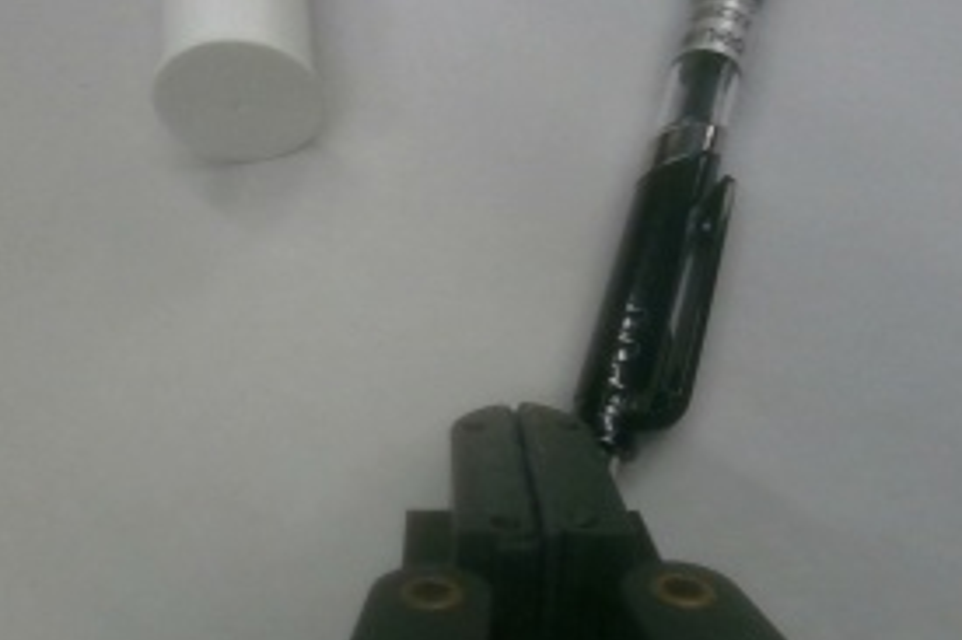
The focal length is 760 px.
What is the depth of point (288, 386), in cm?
12.3
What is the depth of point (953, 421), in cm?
10.8
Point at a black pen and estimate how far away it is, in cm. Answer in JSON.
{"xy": [641, 365], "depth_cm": 10.4}
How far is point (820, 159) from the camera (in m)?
0.122
